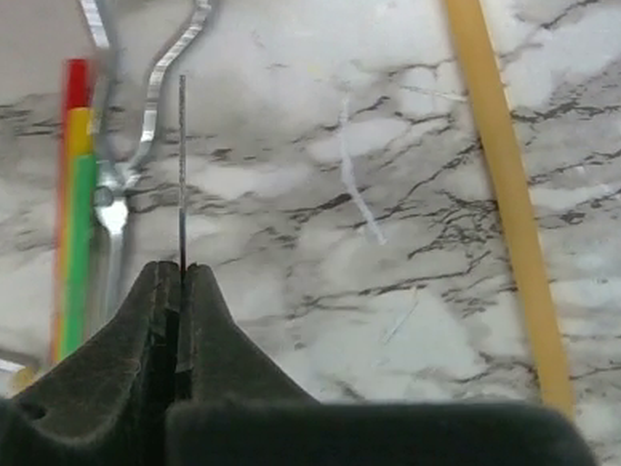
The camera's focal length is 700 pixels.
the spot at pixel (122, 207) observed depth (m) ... 0.189
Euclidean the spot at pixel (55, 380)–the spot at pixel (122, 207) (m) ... 0.112
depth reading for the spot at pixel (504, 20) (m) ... 0.158
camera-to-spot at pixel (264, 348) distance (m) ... 0.202
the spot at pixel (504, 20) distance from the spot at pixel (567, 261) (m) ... 0.061
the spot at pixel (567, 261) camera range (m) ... 0.179
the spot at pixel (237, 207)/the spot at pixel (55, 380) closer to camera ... spot at pixel (55, 380)
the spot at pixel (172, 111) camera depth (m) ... 0.176
